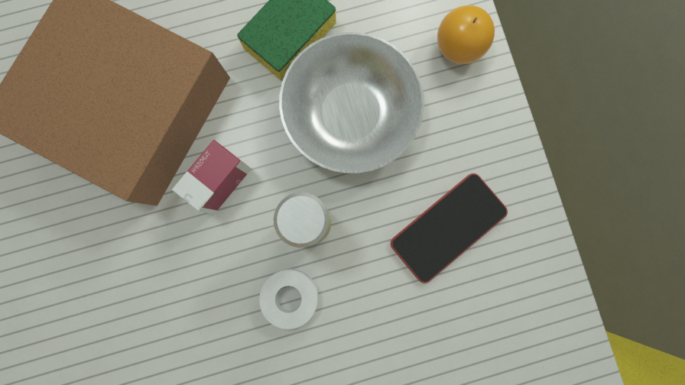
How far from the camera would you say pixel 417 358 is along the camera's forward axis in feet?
1.664

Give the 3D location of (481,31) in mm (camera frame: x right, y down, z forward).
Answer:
(164, -190, 485)

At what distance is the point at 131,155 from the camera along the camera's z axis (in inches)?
17.76

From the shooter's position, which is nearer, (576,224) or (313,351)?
(313,351)

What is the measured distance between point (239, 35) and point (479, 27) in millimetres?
289

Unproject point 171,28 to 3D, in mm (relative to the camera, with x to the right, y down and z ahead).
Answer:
(-227, -218, 547)

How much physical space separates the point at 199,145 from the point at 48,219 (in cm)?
21.0

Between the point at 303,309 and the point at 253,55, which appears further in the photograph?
the point at 253,55

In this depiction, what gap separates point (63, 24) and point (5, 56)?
0.489ft

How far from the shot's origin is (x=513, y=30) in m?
0.969

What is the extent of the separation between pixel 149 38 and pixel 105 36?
0.164 ft

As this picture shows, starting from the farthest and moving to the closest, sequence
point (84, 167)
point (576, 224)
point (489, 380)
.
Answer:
point (576, 224) > point (489, 380) > point (84, 167)

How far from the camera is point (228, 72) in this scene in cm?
54.2

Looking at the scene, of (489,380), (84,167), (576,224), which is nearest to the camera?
(84,167)

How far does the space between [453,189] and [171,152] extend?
0.348 meters

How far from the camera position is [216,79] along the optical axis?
1.658 feet

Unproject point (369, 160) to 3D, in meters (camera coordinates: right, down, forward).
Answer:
(0.033, -0.040, 0.506)

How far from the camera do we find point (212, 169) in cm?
46.7

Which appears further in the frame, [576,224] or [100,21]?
[576,224]

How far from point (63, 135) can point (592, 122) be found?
2.818ft

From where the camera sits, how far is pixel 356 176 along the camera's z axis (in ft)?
1.736

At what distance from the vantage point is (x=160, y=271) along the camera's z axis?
51.5 centimetres

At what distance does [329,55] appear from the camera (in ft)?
1.701
